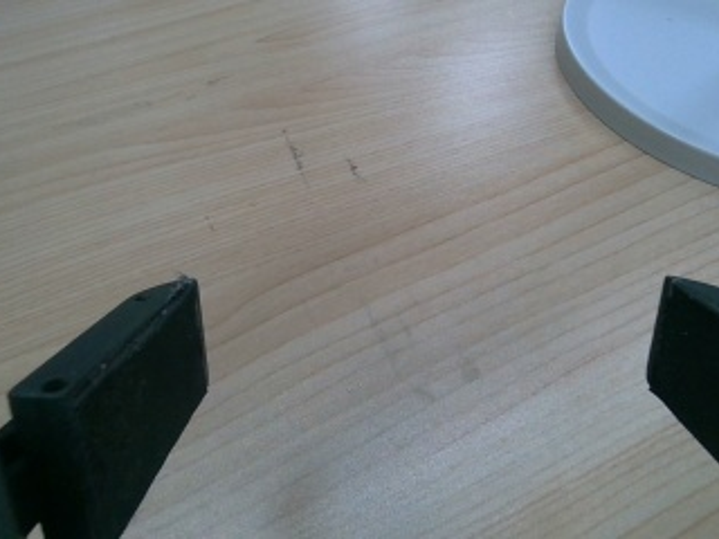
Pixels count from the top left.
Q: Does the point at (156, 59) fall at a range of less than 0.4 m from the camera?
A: Yes
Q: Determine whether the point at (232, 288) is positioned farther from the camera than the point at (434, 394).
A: Yes
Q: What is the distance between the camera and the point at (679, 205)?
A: 0.188 m
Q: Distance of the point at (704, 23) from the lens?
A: 0.239 m
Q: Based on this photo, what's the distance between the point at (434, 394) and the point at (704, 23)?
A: 0.238 m
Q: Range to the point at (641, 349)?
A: 0.155 m
